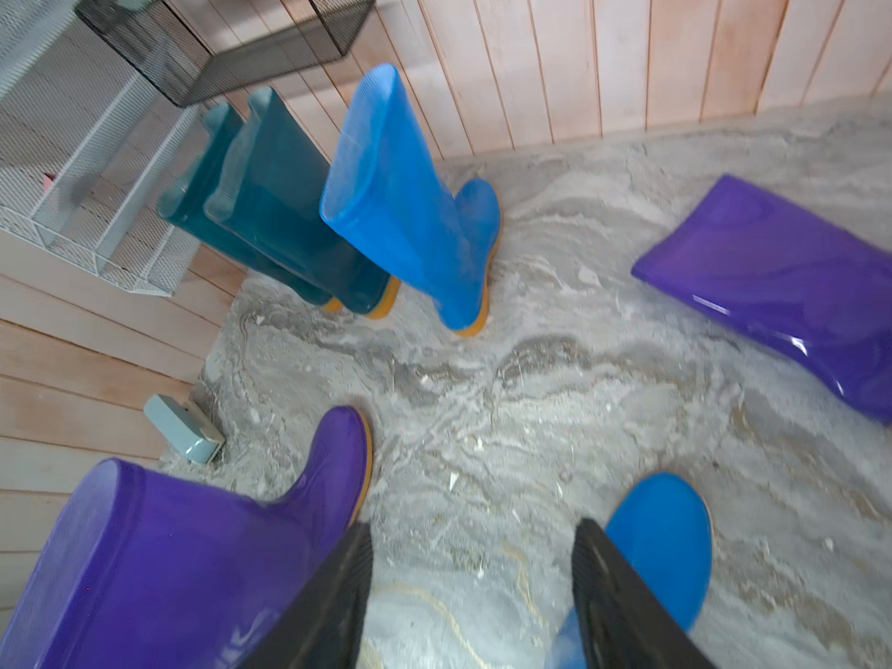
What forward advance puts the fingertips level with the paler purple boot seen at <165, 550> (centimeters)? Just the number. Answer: 11.1
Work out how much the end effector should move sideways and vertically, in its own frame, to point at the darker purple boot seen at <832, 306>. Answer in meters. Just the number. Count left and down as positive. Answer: -0.321, 0.046
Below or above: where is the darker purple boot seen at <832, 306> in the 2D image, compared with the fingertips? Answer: above
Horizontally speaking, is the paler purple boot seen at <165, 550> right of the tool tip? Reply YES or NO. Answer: NO
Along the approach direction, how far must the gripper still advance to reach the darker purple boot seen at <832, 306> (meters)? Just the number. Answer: 0.252
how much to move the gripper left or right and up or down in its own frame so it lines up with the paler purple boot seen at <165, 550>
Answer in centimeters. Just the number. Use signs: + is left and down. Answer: 22.5, 16.6
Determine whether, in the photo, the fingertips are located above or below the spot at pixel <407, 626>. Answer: above
